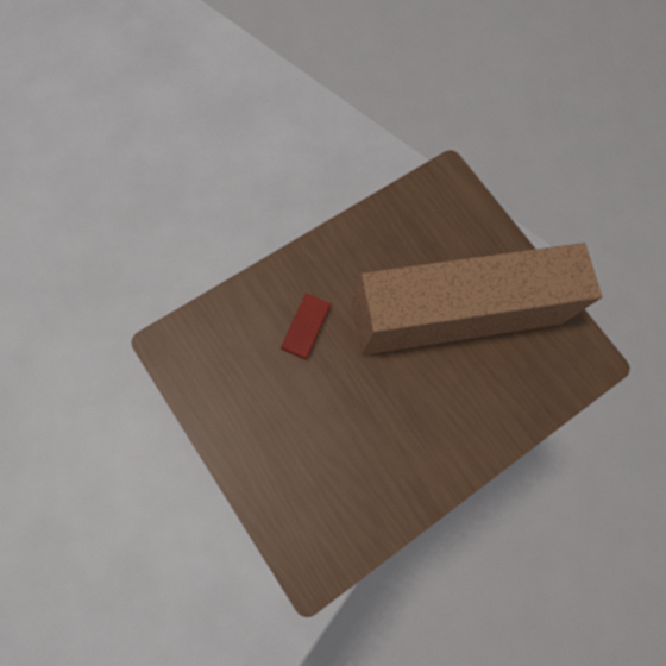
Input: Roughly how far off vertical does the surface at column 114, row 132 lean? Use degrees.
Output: 90
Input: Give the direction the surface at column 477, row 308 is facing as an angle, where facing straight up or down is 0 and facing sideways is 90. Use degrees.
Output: 2
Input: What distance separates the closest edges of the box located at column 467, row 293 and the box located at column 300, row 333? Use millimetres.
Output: 17
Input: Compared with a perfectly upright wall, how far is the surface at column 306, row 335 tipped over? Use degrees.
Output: 90
